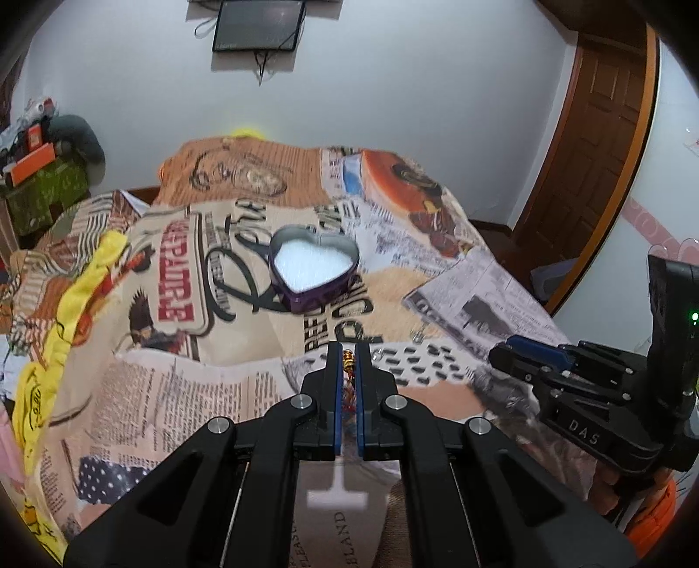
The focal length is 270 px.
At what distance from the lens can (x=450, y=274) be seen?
36.7cm

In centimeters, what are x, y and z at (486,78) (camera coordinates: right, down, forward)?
(84.1, -125.2, 113.7)

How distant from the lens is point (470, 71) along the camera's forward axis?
110.5 centimetres

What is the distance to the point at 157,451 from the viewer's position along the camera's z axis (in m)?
0.12

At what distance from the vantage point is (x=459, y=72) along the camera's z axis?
3.625ft

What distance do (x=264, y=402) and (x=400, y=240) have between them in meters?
0.31

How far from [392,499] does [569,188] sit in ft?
7.06

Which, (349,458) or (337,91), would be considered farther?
(337,91)

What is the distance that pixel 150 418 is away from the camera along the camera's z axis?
0.452 feet

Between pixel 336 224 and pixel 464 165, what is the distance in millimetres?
1567

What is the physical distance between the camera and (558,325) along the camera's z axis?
3.336ft

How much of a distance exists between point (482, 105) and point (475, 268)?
5.001 ft

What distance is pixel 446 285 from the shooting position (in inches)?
13.37

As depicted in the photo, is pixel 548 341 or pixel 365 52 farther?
pixel 365 52

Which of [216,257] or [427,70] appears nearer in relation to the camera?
[216,257]

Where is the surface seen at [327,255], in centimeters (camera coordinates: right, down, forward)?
(-2.5, -2.9, 29.9)

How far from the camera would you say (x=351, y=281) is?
0.30 metres
